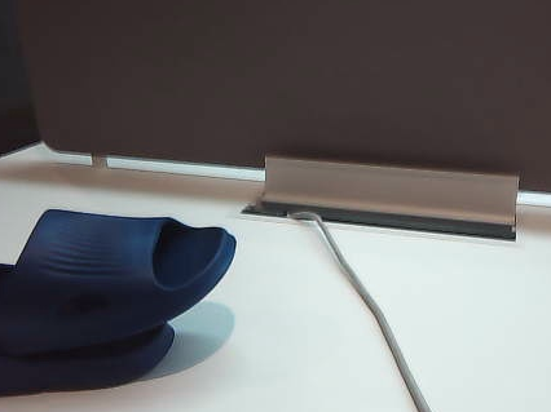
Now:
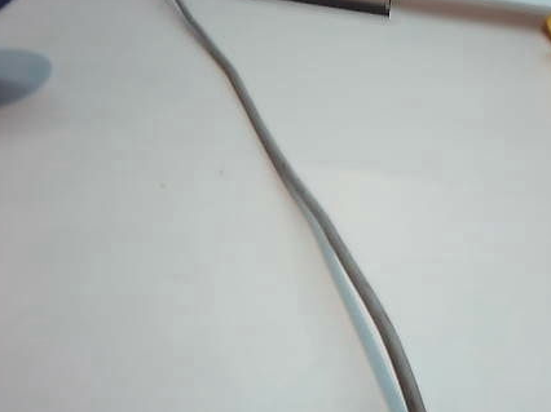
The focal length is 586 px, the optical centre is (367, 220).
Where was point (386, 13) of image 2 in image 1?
[513, 237]
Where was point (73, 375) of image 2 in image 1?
out of view
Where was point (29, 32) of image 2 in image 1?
hidden
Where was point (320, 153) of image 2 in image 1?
[462, 404]
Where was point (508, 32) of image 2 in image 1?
out of view
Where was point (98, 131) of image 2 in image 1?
[273, 385]
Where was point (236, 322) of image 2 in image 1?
out of view
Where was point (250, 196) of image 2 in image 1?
out of view
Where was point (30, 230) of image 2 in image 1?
out of view
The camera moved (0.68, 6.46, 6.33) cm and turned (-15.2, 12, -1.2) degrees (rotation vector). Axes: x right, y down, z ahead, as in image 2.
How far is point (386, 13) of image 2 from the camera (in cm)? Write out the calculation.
In image 1: (513, 237)
Lens distortion: small
Without the rotation = (513, 237) rotated by (15.2, -12, 1.2) degrees = (390, 82)
Disparity in y = 82 − 13 = 69 px
Pixels from centre = 82 − 220 = -138 px
Depth = (focal length × move down − pixels from centre × move ahead) / disparity = (586 × 6.46 − (-138) × 6.33) / 69 = (3785.56 − (-873.54)) / 69 = 4659.1 / 69 = 67.5 cm
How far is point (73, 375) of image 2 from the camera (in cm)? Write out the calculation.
In image 1: out of view, so can't triangulate
Depth by eye ≈ 24.3 cm
